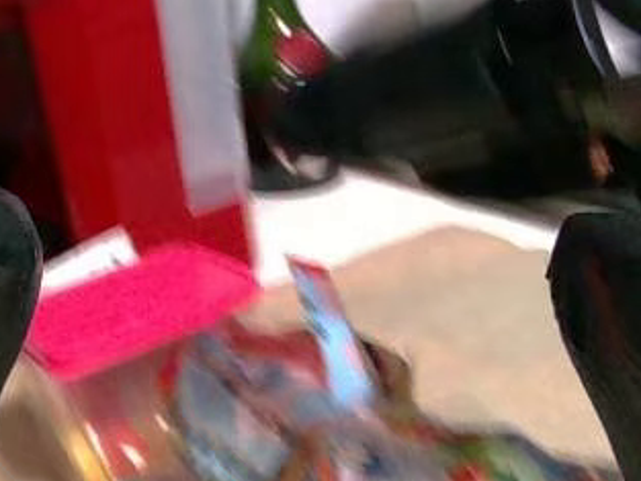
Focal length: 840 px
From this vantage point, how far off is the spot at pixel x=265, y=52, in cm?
I'd estimate 60.6 cm.
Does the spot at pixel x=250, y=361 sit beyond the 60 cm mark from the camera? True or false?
False
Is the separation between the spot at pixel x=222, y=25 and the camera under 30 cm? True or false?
False
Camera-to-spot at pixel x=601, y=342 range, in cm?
Somewhere near 9.5 cm.
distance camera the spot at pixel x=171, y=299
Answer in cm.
It's roughly 31.9 cm from the lens.
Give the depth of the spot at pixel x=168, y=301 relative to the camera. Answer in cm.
Approximately 31.7 cm.
